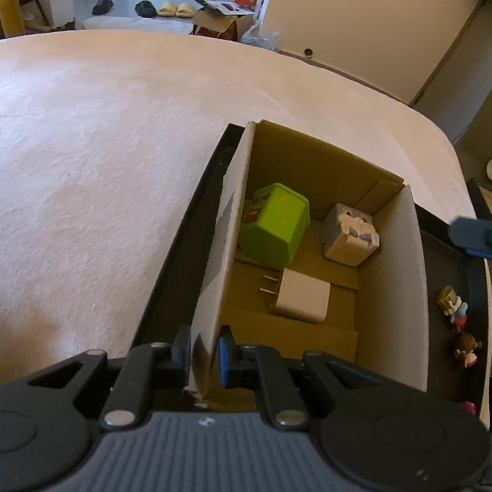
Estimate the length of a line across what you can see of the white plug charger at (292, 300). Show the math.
Physical span: about 3.6 cm
Edges: (288, 316), (302, 273)
Span in the image = sqrt((302 - 288)^2 + (316 - 273)^2) = 45 px
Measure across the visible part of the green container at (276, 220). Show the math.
Physical span: about 6.4 cm
Edges: (256, 261), (290, 189)
Span in the image = sqrt((290 - 256)^2 + (261 - 189)^2) = 80 px
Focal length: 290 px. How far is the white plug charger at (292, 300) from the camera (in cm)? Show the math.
Depth = focal length * physical span / span in the image = 290 * 3.6 / 45 = 23.2 cm
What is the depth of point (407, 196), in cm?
19.7
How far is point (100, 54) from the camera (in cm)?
36.1
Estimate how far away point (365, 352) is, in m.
0.207
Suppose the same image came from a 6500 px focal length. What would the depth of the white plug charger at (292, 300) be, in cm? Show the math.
Depth = focal length * physical span / span in the image = 6500 * 3.6 / 45 = 520.0 cm
